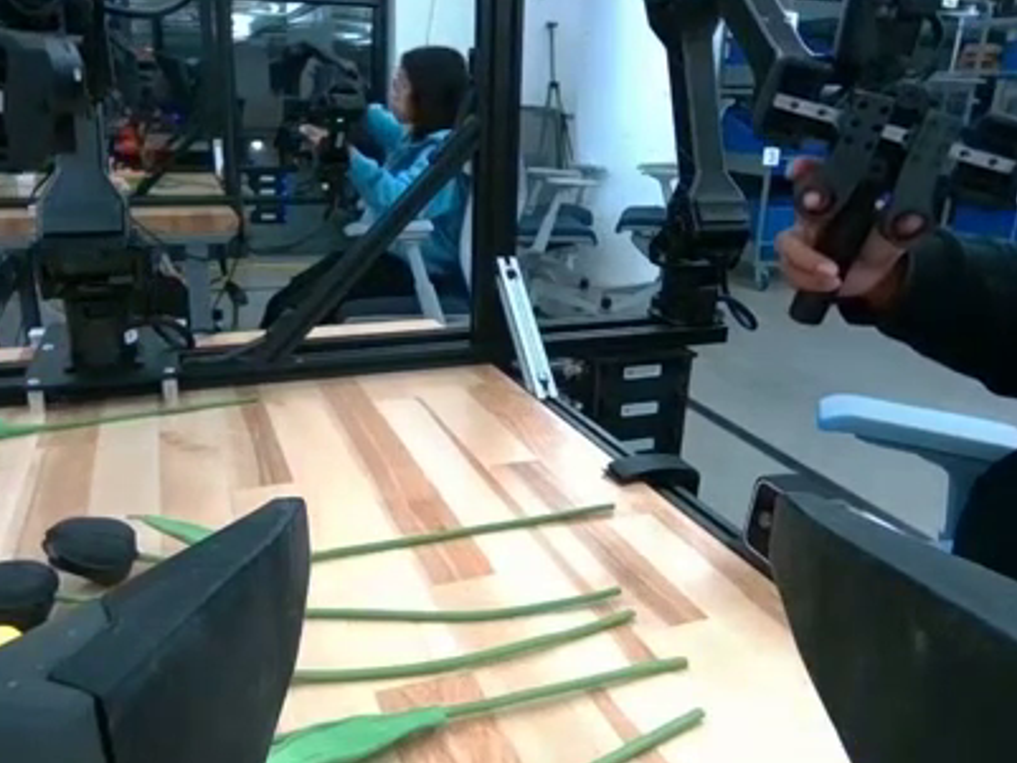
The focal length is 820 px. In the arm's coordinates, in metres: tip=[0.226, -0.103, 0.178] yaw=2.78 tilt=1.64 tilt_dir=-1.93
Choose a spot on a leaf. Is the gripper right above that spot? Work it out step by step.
Leaf: at (330, 746)
Where the gripper would land: below the picture
Error right in the picture ≈ -0.065 m
Error up in the picture ≈ 0.188 m
Picture right, in the arm's axes = (cos(yaw), sin(yaw)) = (cos(2.78), sin(2.78)) = (-0.935, 0.354)
Picture up, in the arm's axes = (-sin(yaw), cos(yaw)) = (-0.354, -0.935)
Move = error right × picture right + error up × picture up = -0.065 × (-0.935, 0.354) + 0.188 × (-0.354, -0.935) = (-0.006, -0.199) m
New position = tip + move = (0.226, -0.103) + (-0.006, -0.199) = (0.220, -0.302) m
Distance to move = √((-0.006)² + (-0.199)²) = 0.199 m
Lined up (within 0.02 m)? 0.199 ≥ 0.02, so no
